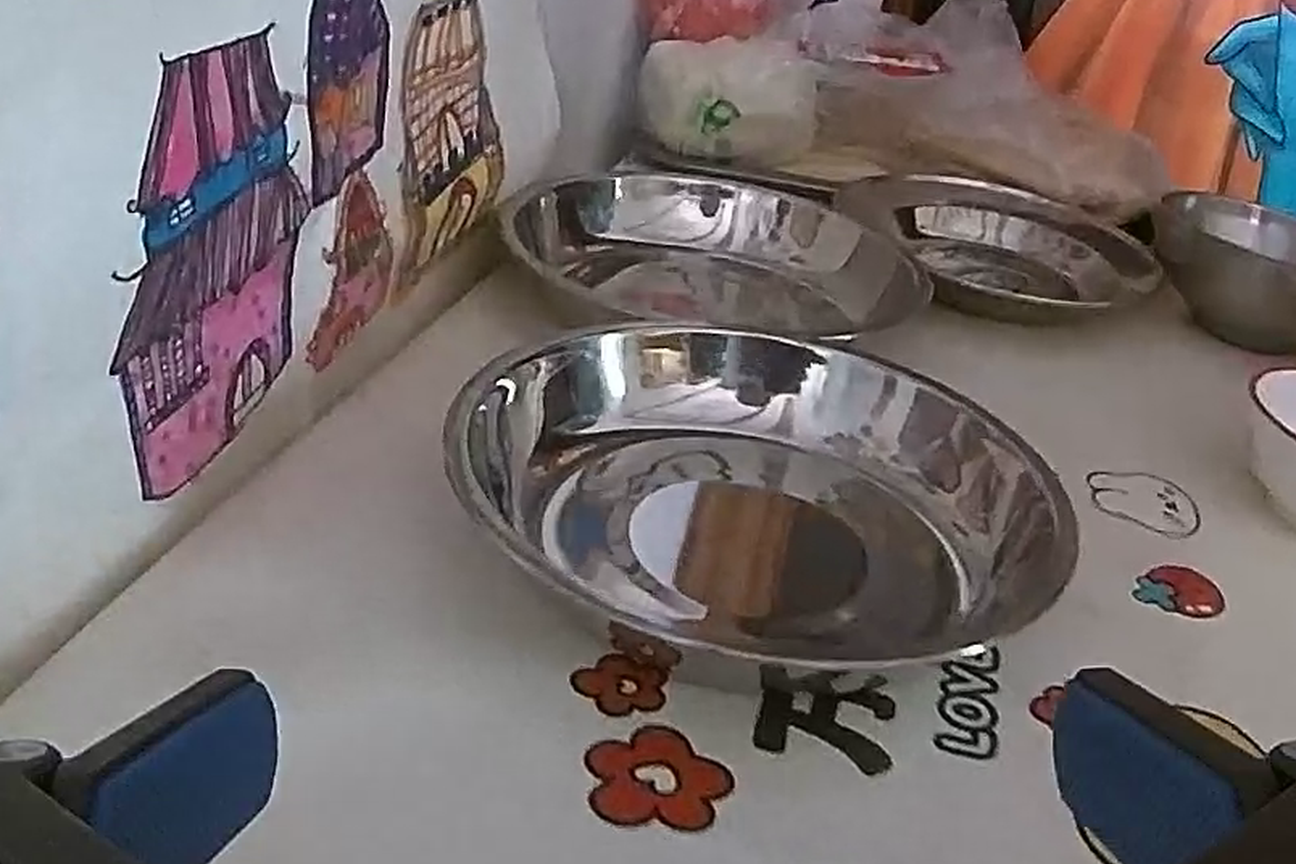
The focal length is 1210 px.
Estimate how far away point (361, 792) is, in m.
0.231
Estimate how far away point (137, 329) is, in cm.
26.3
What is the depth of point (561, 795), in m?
0.240
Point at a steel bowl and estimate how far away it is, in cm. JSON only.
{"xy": [763, 505], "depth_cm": 34.8}
